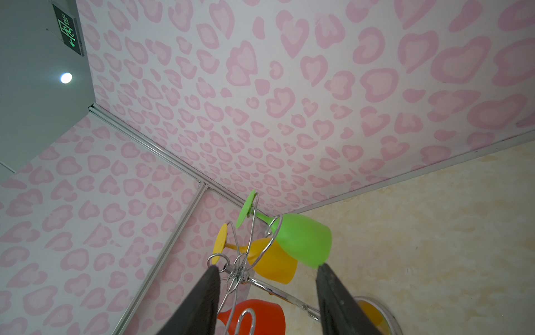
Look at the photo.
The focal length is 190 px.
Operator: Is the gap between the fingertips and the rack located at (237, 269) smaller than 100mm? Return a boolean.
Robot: false
